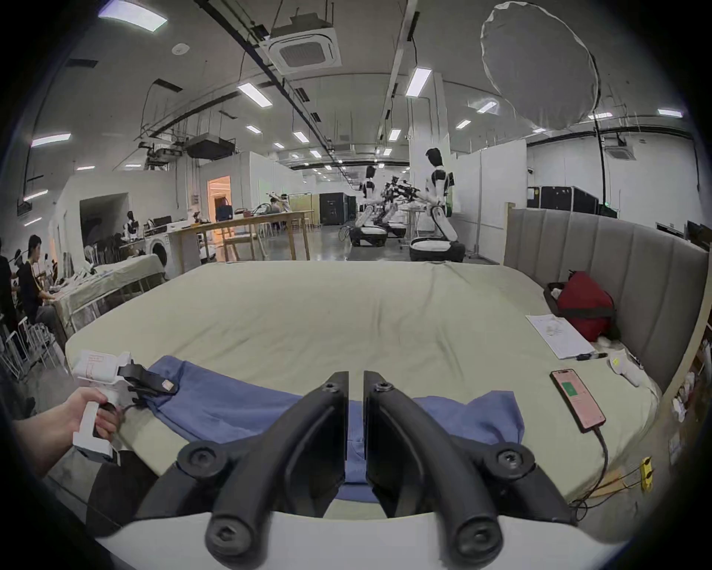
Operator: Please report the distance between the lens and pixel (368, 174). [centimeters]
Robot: ~358.5 cm
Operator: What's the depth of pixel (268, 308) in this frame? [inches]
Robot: ~24.5 in
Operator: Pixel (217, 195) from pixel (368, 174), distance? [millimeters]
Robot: ~6008 mm
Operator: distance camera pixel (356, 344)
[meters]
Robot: ~0.452 m
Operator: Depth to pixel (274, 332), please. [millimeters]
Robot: ~497 mm
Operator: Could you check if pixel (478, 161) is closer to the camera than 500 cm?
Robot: Yes
